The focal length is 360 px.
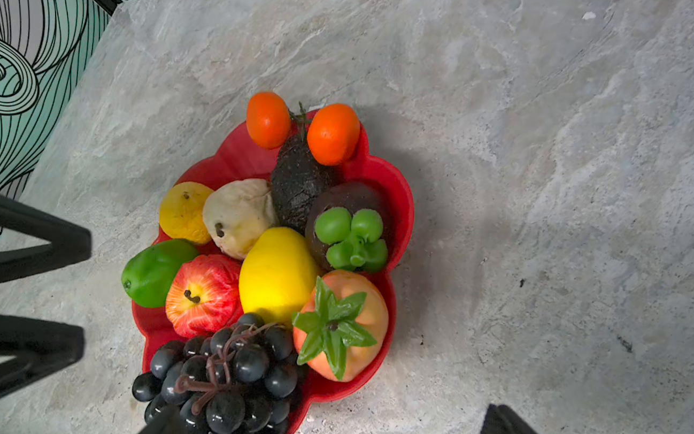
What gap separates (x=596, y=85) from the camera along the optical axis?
0.28 meters

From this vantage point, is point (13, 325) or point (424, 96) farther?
point (424, 96)

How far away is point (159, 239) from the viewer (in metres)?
0.33

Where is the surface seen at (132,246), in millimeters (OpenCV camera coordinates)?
(-259, 34, 418)

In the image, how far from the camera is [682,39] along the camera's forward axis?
0.28 m

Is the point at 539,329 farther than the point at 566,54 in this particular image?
No

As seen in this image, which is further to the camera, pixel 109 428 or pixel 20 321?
pixel 109 428

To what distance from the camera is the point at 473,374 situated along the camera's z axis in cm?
23.7

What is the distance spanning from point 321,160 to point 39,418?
0.41 m

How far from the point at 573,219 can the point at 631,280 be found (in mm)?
46

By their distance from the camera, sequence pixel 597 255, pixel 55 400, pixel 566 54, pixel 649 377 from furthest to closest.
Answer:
1. pixel 55 400
2. pixel 566 54
3. pixel 597 255
4. pixel 649 377

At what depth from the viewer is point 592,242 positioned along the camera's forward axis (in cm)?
24.3

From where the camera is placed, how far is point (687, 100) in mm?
261

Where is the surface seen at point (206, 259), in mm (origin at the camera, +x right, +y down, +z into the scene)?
(-111, 31, 276)

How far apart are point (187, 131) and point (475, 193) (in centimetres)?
37.0

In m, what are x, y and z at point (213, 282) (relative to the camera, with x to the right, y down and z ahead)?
(-0.101, 0.046, 0.266)

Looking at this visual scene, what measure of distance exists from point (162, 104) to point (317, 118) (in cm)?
35.3

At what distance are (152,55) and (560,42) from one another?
581mm

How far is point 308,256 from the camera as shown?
261mm

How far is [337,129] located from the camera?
271mm

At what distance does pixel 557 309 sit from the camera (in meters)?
0.24

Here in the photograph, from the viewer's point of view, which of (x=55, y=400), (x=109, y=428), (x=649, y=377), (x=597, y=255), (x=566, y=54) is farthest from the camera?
(x=55, y=400)

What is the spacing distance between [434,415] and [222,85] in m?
0.43
